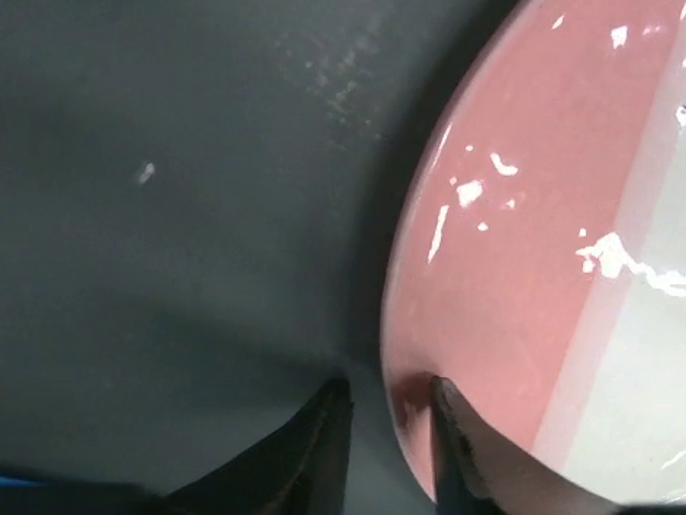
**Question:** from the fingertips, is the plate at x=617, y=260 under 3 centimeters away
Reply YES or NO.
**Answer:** NO

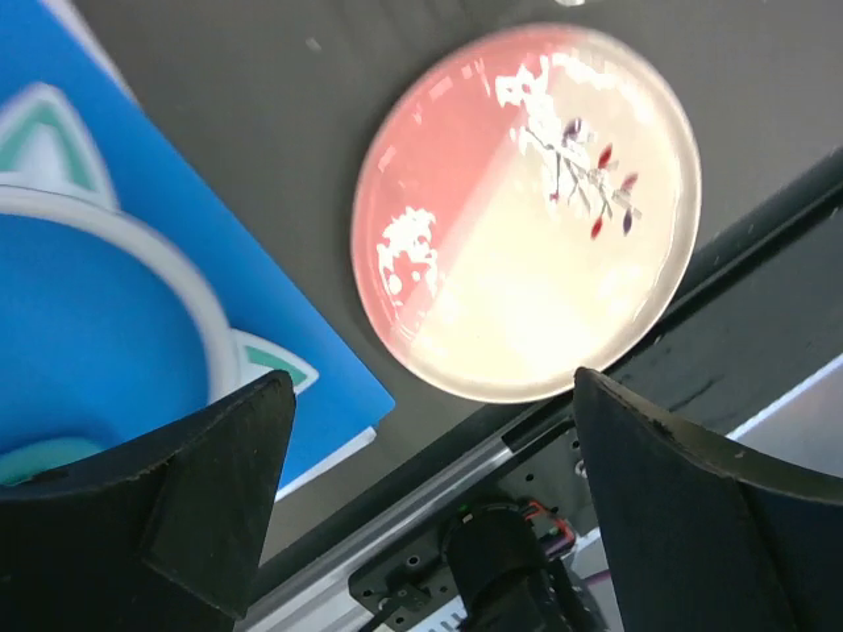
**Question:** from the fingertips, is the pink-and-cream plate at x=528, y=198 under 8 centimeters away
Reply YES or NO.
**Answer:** NO

